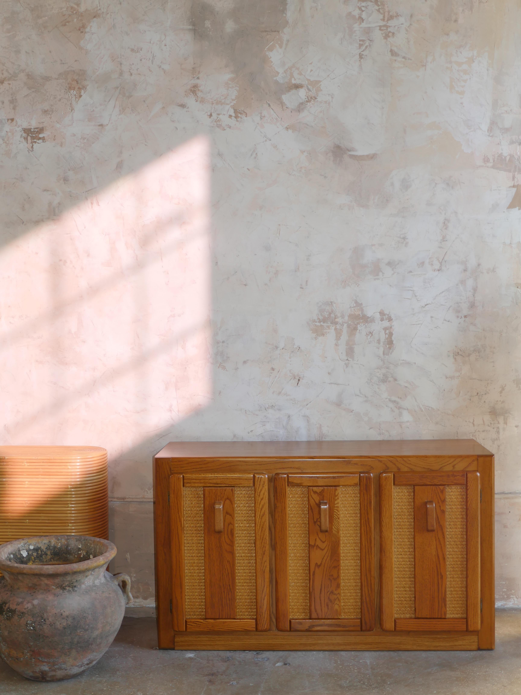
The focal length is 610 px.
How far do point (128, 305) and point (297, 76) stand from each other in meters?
1.45

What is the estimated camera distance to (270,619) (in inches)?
104

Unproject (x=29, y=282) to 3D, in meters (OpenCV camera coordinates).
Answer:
(-1.21, -0.34, 3.20)

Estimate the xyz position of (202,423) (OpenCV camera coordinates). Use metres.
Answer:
(-0.30, 0.39, 3.16)

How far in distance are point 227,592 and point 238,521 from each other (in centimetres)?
31

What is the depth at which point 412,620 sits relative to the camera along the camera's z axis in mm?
2615

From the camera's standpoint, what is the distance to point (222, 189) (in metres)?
3.13

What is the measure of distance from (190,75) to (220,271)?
1009 millimetres

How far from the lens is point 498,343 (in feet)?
10.2

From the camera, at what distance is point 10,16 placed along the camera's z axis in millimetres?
3164

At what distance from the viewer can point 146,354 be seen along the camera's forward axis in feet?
10.4

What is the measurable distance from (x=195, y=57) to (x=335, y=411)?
1.94 metres

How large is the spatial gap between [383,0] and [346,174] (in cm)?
88

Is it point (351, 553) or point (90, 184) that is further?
point (90, 184)

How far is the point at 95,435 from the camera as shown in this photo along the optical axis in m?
3.20

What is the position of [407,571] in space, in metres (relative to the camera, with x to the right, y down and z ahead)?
(0.64, 0.97, 2.64)

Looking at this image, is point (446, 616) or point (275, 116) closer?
point (446, 616)

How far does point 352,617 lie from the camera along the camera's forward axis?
263 cm

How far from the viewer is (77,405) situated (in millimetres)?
3199

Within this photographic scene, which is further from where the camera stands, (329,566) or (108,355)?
(108,355)

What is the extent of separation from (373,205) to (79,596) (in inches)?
88.4
